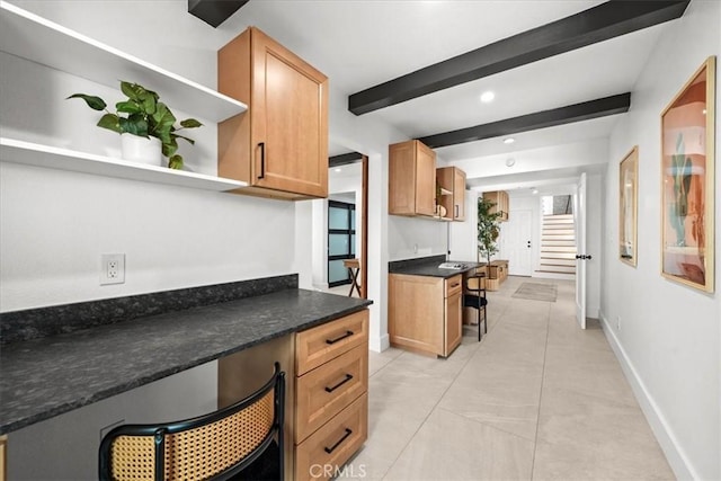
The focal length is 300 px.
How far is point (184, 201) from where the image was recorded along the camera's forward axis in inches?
58.7

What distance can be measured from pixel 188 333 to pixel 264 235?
0.84 metres

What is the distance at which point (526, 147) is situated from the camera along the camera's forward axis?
13.5ft

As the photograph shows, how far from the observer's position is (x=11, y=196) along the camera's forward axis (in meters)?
1.03

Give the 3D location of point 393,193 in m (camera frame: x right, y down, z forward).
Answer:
(0.37, -0.52, 3.31)

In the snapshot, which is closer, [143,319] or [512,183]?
[143,319]

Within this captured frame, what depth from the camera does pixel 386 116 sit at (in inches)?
126

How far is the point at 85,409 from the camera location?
1.16 metres

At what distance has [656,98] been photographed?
1970 millimetres

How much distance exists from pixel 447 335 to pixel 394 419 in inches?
49.1

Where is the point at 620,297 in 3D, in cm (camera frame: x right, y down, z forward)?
(256, 57, 294)

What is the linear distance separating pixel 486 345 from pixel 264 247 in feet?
9.21

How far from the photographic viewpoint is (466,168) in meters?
4.71

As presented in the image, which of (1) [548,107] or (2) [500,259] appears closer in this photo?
(1) [548,107]

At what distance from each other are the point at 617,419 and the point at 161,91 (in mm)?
3289

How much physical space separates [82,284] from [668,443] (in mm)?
2974

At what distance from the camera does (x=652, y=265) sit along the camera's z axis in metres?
1.98

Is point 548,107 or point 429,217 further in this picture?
point 429,217

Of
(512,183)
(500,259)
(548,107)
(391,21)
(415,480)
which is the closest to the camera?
(415,480)

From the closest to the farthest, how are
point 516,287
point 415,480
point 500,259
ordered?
point 415,480 → point 516,287 → point 500,259

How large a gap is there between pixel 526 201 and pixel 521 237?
106 cm

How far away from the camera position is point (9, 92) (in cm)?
103

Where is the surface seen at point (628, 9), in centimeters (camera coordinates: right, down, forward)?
(143, -124, 160)
